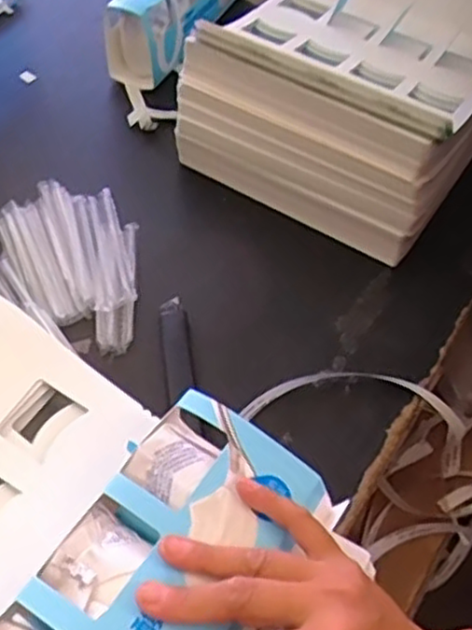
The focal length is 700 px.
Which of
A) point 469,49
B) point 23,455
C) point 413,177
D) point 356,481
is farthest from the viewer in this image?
point 469,49

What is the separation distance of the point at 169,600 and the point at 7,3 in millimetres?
830

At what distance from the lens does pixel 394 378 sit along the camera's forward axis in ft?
2.005

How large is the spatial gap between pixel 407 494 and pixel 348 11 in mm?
519

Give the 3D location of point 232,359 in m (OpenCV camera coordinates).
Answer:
(-0.003, 0.039, 0.616)

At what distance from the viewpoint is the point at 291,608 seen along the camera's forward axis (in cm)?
32.3

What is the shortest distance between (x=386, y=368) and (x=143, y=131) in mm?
383

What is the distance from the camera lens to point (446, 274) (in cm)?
70.5

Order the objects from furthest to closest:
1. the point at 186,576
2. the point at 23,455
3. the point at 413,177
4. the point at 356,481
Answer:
the point at 413,177 > the point at 356,481 > the point at 23,455 > the point at 186,576

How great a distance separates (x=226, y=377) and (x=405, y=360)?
167 millimetres

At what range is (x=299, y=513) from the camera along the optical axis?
368 millimetres

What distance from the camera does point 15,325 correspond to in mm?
478

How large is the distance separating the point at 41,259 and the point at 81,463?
276mm

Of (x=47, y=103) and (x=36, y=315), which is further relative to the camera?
(x=47, y=103)

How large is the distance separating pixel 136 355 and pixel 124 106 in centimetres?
33.8

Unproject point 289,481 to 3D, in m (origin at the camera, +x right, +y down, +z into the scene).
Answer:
(0.030, 0.092, 0.394)

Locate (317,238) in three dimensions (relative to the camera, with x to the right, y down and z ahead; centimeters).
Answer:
(8.3, -7.8, 71.4)

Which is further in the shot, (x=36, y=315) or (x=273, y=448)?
(x=36, y=315)

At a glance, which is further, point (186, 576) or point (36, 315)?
point (36, 315)

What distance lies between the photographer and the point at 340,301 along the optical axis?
0.666 metres

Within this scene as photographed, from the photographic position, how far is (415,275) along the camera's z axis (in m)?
0.698

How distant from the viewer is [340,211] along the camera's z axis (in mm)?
674

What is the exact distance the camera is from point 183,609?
0.332m
